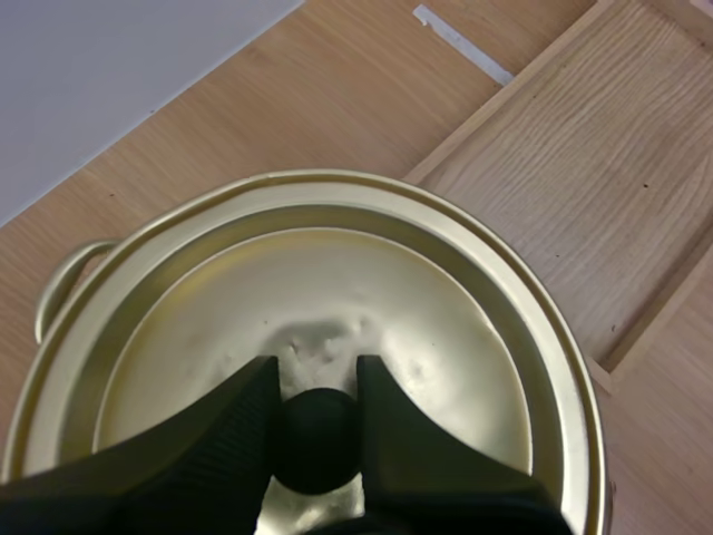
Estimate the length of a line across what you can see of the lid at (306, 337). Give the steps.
Physical span ≈ 16.0 cm
Edge pixels: (59, 315), (582, 363)
Apparent span = sqrt((582 - 59)^2 + (363 - 315)^2) = 525 px
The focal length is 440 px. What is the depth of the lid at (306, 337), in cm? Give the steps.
Depth = focal length * physical span / apparent span = 440 * 16.0 / 525 = 13.4 cm
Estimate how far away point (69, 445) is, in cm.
12.4
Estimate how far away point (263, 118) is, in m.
0.28
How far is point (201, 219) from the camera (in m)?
0.14
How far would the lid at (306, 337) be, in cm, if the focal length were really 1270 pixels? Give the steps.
Depth = focal length * physical span / apparent span = 1270 * 16.0 / 525 = 38.7 cm
